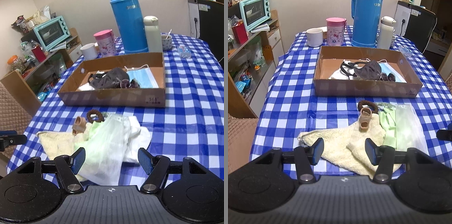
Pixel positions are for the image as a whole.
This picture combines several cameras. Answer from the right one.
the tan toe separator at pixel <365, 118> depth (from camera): 12in
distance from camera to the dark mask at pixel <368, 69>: 15in
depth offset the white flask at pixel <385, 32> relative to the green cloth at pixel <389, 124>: 9in
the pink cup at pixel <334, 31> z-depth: 21in
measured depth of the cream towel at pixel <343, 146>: 11in
